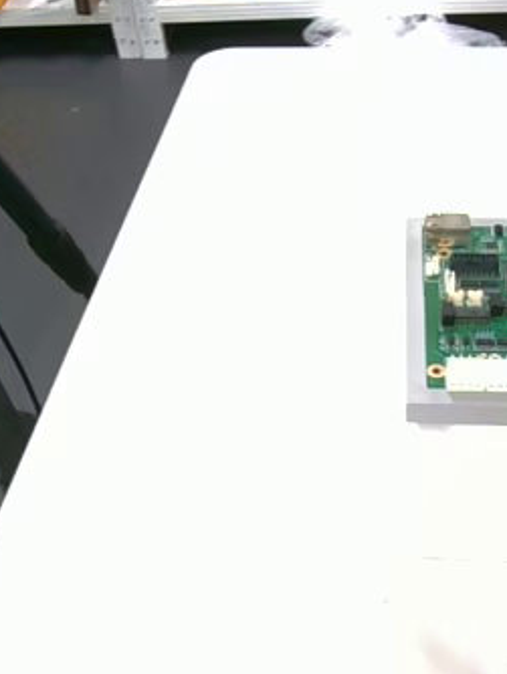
[request] Which is the far one, pixel column 417, row 358 or pixel column 316, row 67?
[reply] I think pixel column 316, row 67.
[request] How far apart, point to point, are pixel column 186, row 451 and pixel column 417, row 358?
[reply] Best guess: 22.2cm.
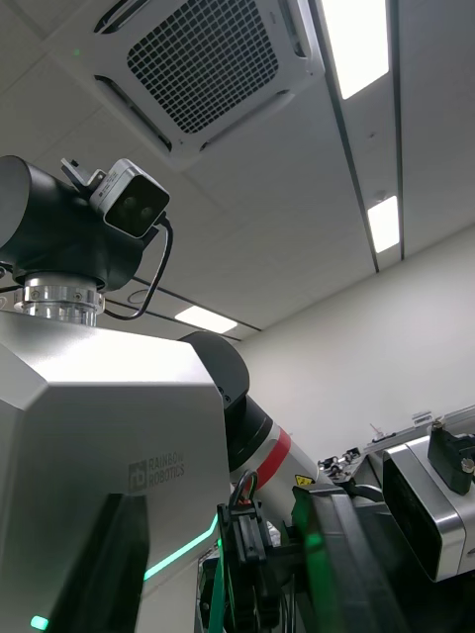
[request] Which is the far one, pixel column 97, row 254 or pixel column 338, row 126?
[reply] I think pixel column 338, row 126.
[request] How far apart, point to point, are pixel column 338, row 126 and pixel column 292, row 146?
[reply] Best guess: 30.1cm.
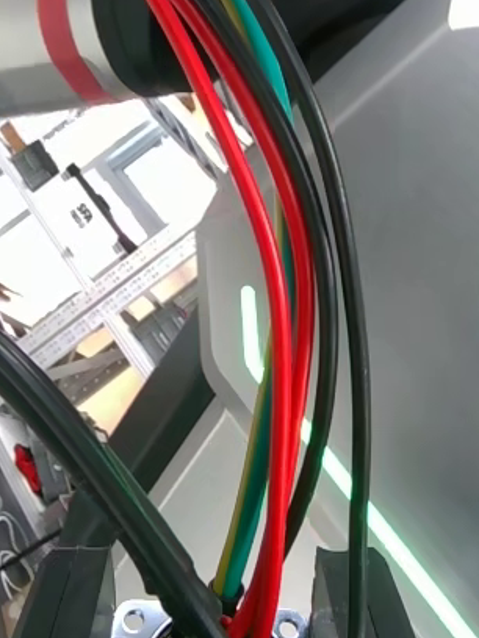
[request] Which is the far one, pixel column 147, row 147 or pixel column 421, row 482?
[reply] I think pixel column 147, row 147.
[request] How far apart, point to point, are pixel column 147, row 147 and pixel column 421, row 482?
[reply] Best guess: 371.2cm.
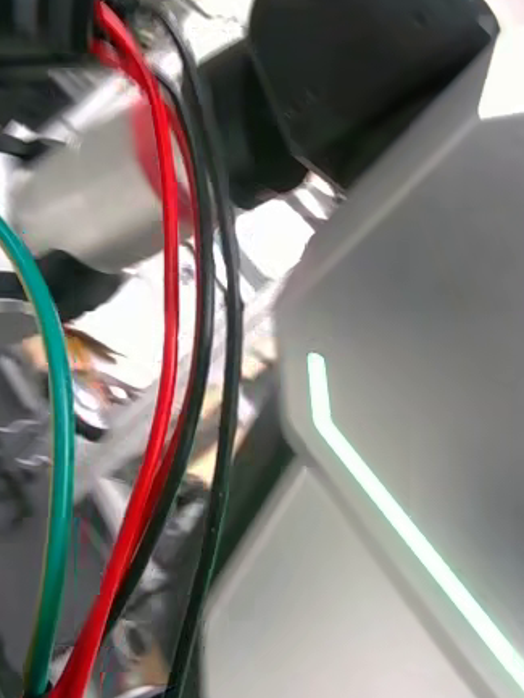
[request] Which is the far one, pixel column 2, row 395 or pixel column 221, row 650?
[reply] I think pixel column 2, row 395.
[request] How far apart, point to point, are pixel column 2, row 395 and pixel column 41, row 524?
[reply] Best guess: 61.5cm.
